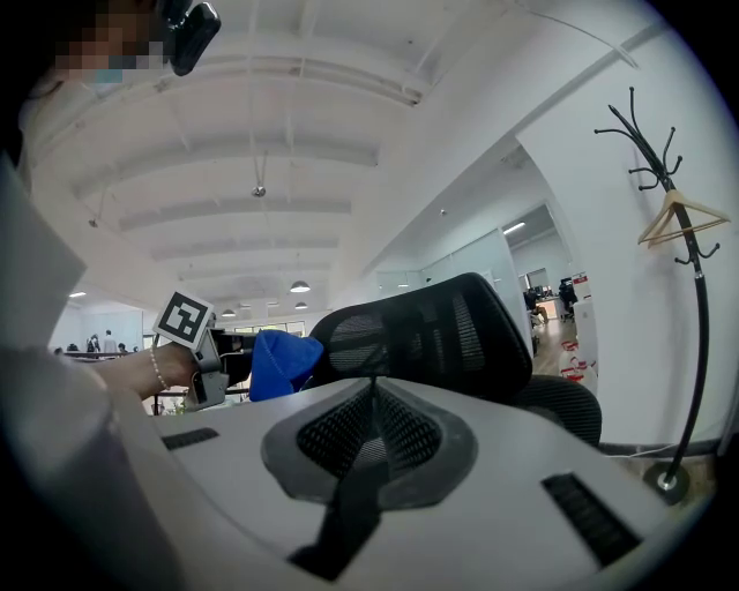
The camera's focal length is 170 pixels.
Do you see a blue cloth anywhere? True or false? True.
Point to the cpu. I can't find the cpu in this picture.
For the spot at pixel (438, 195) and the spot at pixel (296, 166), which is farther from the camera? The spot at pixel (296, 166).
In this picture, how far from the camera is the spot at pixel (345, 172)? 2.70 m.
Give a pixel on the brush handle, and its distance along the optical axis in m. I can't see the brush handle here.
